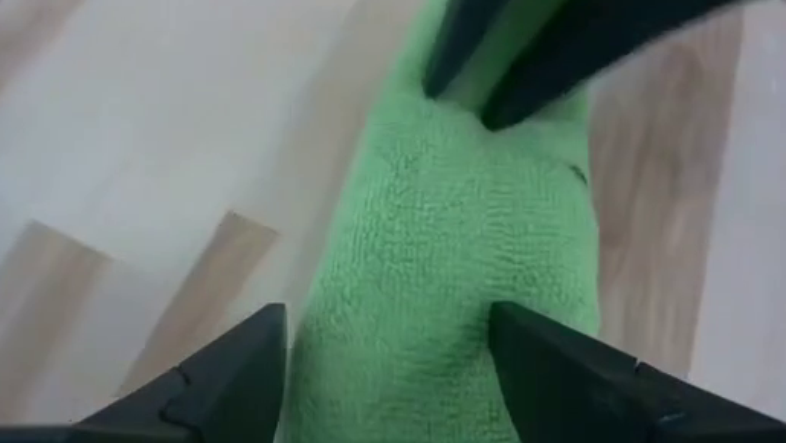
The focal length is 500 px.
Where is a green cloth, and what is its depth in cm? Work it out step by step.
Pixel: (464, 231)
Edges: (341, 203), (596, 283)
Size in the image = √((596 − 341)² + (283 − 203)²) = 267 px
Real size ≈ 6.7 cm
Depth = focal length × real size / size in the image = 500 × 6.7 / 267 = 12.5 cm
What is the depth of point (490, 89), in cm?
13.5
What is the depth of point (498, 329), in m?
0.103
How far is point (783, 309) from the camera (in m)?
0.153
